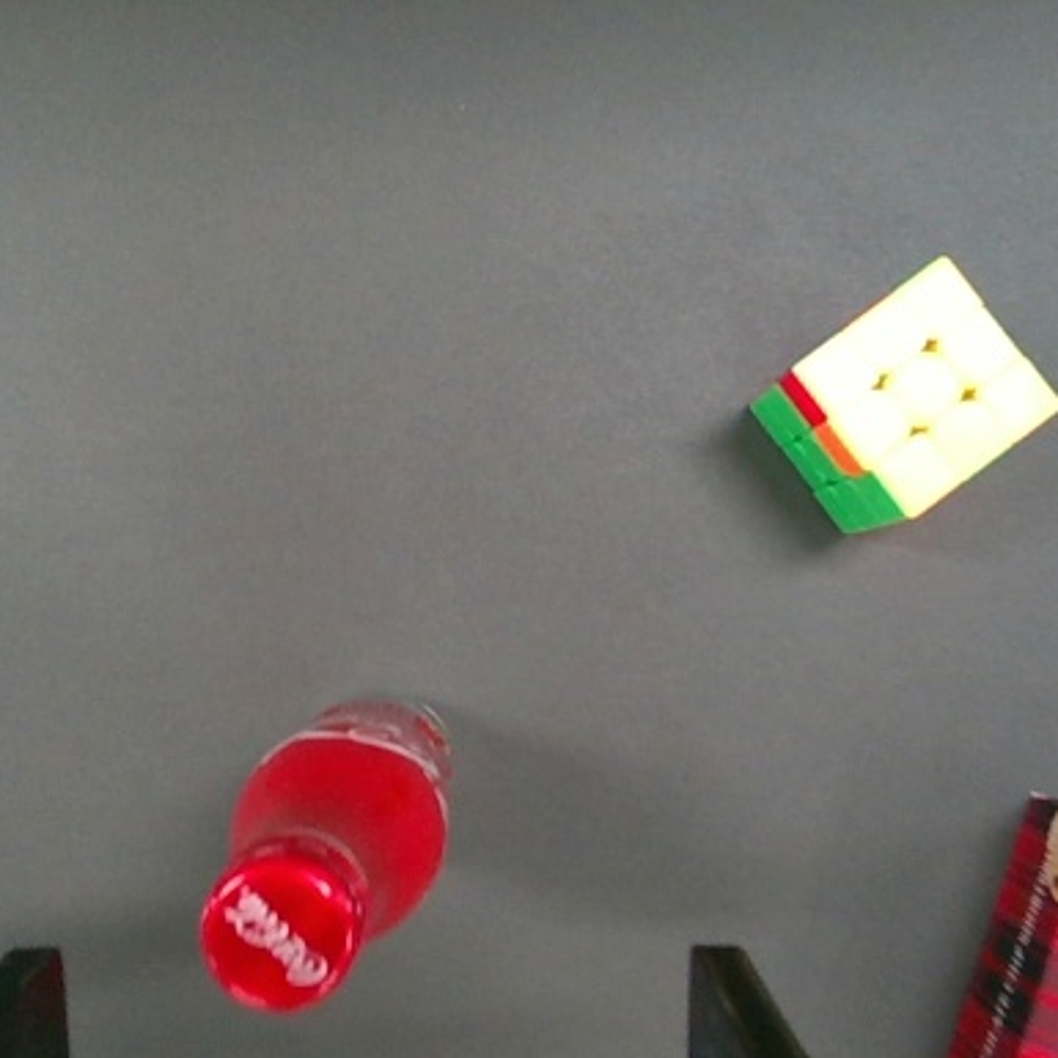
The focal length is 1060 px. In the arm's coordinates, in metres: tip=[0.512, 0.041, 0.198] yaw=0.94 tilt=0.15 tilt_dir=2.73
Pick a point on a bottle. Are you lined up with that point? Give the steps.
Bottle: at (339, 823)
Spot straight below the gripper: (397, 870)
Offset right in the image ~ -0.011 m
Offset up in the image ~ 0.010 m
Image right, in the arm's axes = (cos(yaw), sin(yaw)) = (cos(0.94), sin(0.94)) = (0.590, 0.808)
Image up, in the arm's axes = (-sin(yaw), cos(yaw)) = (-0.808, 0.590)
Move = offset right * image right + offset up * image up = -0.011 * (0.590, 0.808) + 0.010 * (-0.808, 0.590) = (-0.015, -0.003) m
Target = tip + move = (0.512, 0.041) + (-0.015, -0.003) = (0.497, 0.038) m
Distance to move = sqrt((-0.015)**2 + (-0.003)**2) = 0.015 m
Lined up (within 0.02 m)? 0.015 < 0.02, so yes
